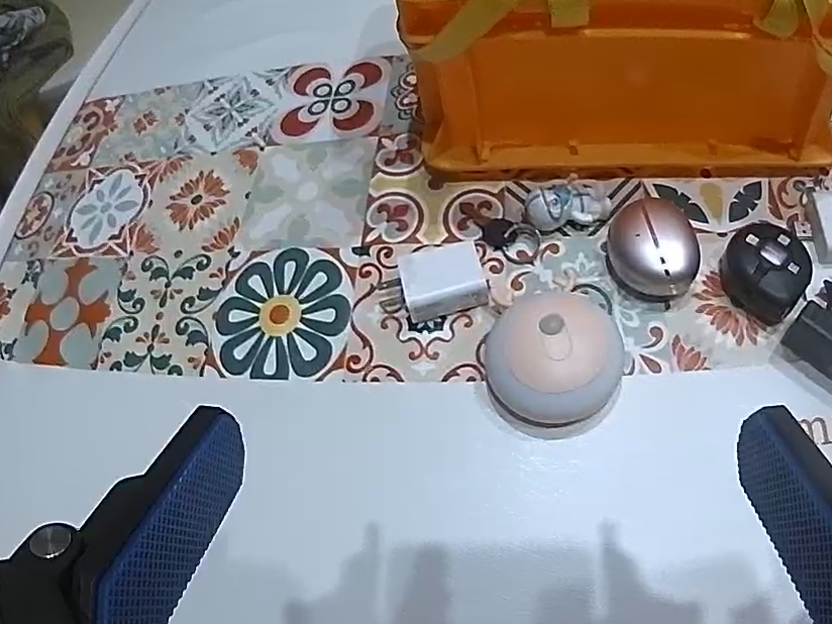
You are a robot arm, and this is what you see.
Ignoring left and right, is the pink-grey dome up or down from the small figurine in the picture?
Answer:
Down
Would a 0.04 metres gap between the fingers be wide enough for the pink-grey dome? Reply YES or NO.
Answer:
NO
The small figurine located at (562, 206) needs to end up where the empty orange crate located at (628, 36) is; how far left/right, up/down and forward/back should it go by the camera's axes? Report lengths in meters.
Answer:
Right: 0.031 metres; up: 0.089 metres; back: 0.055 metres
